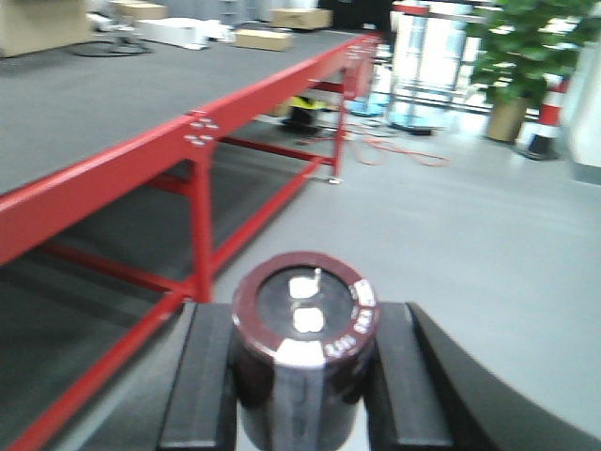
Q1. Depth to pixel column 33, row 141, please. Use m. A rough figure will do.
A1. 1.0

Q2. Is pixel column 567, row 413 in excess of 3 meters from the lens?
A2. no

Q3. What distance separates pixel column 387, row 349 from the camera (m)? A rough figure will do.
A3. 0.1

